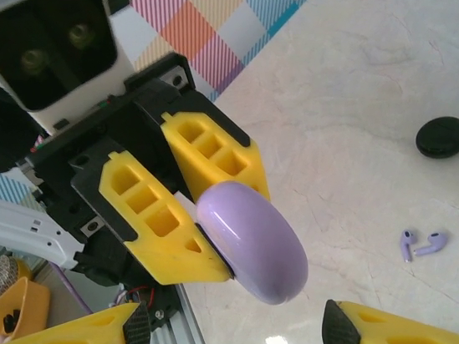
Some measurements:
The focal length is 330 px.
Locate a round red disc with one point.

Not in this picture.

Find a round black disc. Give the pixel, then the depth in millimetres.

column 441, row 136, 348 mm

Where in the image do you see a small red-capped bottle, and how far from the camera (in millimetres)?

Small red-capped bottle not visible.

